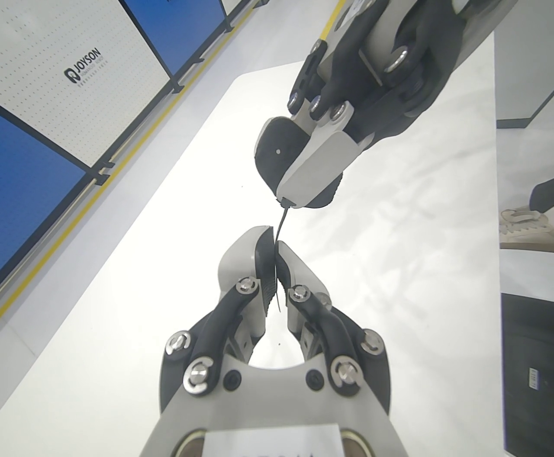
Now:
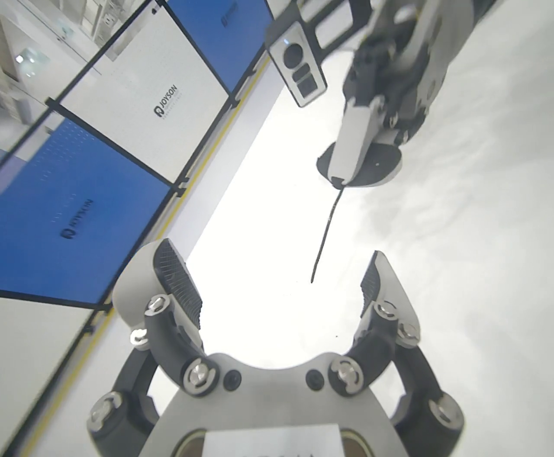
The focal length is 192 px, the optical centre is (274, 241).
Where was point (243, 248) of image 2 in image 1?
[180, 253]
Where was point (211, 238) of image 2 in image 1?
[139, 239]
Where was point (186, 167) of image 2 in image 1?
[110, 150]
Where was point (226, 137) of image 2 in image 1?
[164, 123]
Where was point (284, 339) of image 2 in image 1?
hidden
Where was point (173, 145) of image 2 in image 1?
[93, 120]
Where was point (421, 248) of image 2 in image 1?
[354, 257]
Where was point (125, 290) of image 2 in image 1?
moved
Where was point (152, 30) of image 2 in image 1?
out of view
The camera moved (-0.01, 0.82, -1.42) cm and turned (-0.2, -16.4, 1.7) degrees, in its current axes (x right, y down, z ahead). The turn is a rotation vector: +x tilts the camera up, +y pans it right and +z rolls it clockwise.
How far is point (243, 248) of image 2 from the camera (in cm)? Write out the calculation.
Same point in image 1: (180, 253)
Lens distortion: small
Corrected for the turn = (180, 253) rotated by (0.2, 16.4, -1.7) degrees = (242, 253)
Shift in y = 253 - 248 = 5 px, too small to triangulate
Depth by eye: about 38.2 cm
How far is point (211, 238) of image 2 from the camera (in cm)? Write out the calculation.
Same point in image 1: (139, 239)
Lens distortion: small
Corrected for the turn = (139, 239) rotated by (0.2, 16.4, -1.7) degrees = (209, 241)
Shift in y = 241 - 238 = 3 px, too small to triangulate
Depth by eye: about 45.5 cm
